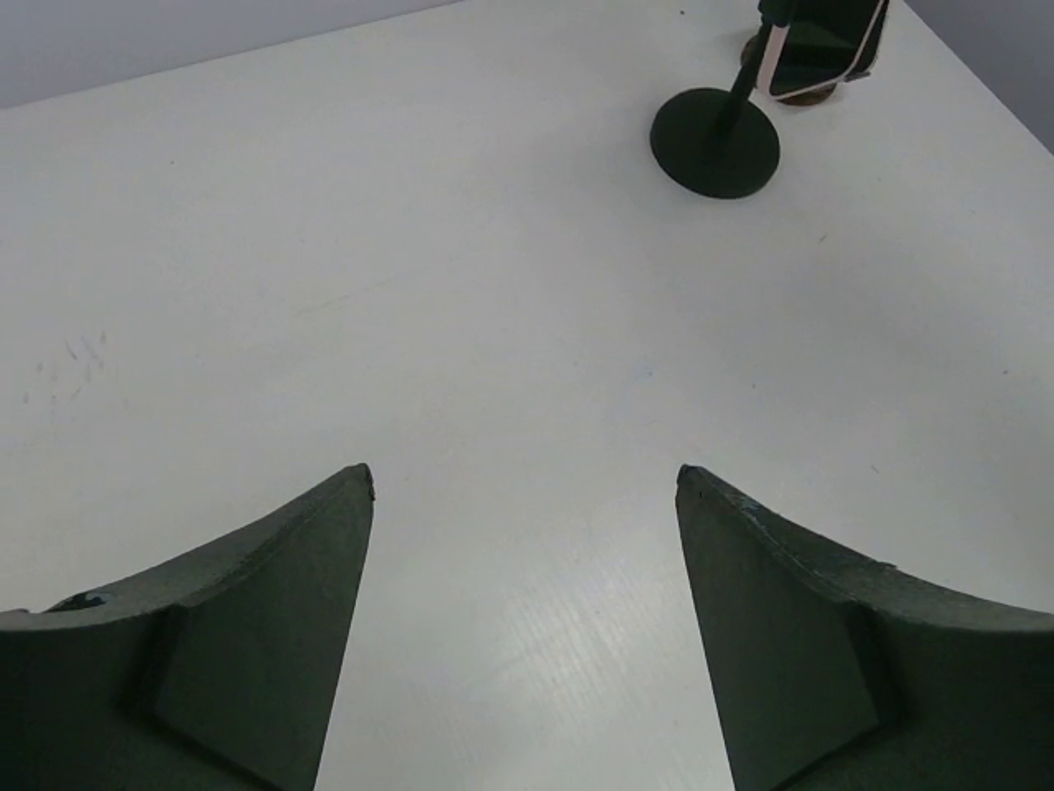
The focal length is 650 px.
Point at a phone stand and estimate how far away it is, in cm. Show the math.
Location: (715, 144)
Edges: (710, 88), (774, 168)
Size in the image = sqrt((774 - 710)^2 + (168 - 88)^2) = 102 px
Real size: about 9.3 cm
Depth = focal length * real size / size in the image = 650 * 9.3 / 102 = 59.3 cm
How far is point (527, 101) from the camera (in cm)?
55.0
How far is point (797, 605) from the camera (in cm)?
8.3
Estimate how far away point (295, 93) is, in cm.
52.3
